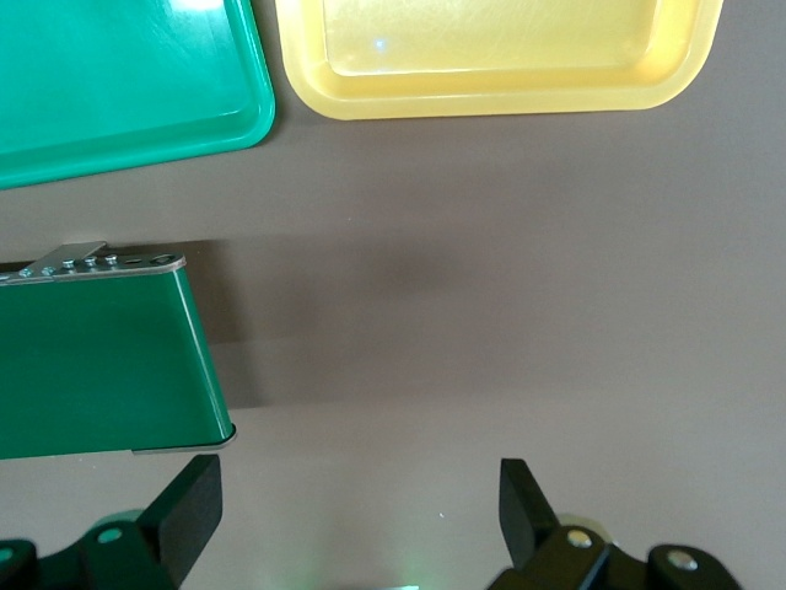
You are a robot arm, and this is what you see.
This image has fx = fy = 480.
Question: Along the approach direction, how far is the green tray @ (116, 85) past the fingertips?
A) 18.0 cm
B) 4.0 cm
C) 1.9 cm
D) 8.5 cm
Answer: A) 18.0 cm

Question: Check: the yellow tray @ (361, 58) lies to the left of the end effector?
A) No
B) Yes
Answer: B) Yes

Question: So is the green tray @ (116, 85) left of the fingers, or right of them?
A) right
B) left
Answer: B) left

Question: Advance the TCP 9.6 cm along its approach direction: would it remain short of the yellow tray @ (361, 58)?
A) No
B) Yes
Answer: B) Yes

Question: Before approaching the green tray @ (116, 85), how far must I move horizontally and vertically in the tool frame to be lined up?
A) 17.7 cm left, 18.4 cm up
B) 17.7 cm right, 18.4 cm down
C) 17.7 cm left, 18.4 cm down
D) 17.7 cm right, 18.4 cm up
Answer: A) 17.7 cm left, 18.4 cm up

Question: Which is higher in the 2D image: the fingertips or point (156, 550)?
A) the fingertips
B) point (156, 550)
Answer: A) the fingertips

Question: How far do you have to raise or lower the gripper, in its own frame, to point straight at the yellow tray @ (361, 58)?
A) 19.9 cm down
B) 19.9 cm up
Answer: B) 19.9 cm up

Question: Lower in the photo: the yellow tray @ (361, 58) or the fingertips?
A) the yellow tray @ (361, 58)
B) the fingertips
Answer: B) the fingertips

